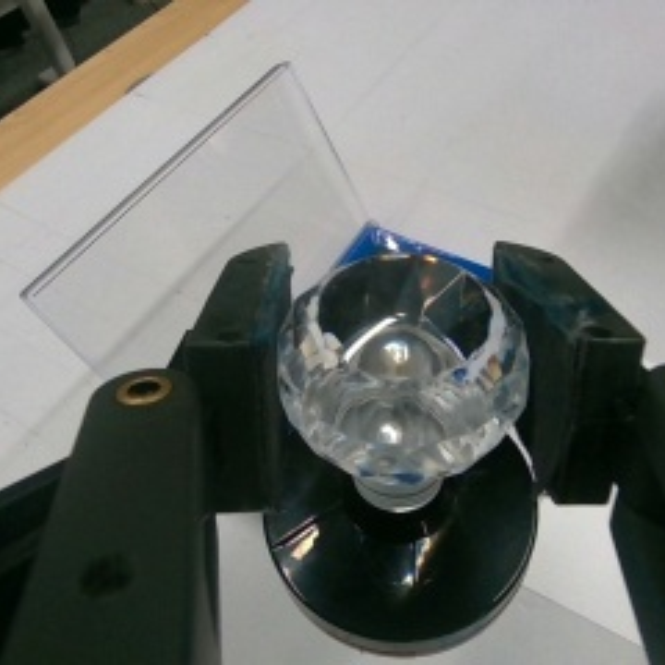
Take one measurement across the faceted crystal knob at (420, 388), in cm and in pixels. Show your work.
True size ≈ 3.6 cm
Endpoints: (319, 287), (485, 453)
Size in the image = √((485 − 319)² + (453 − 287)²) = 235 px
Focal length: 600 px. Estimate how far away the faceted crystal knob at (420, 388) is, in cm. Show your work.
Depth = focal length × true size / size in the image = 600 × 3.6 / 235 = 9.2 cm
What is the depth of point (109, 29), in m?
1.830
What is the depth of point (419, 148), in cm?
34.4
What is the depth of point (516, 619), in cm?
19.8
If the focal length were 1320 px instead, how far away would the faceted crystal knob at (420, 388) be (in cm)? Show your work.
Depth = focal length × true size / size in the image = 1320 × 3.6 / 235 = 20.2 cm
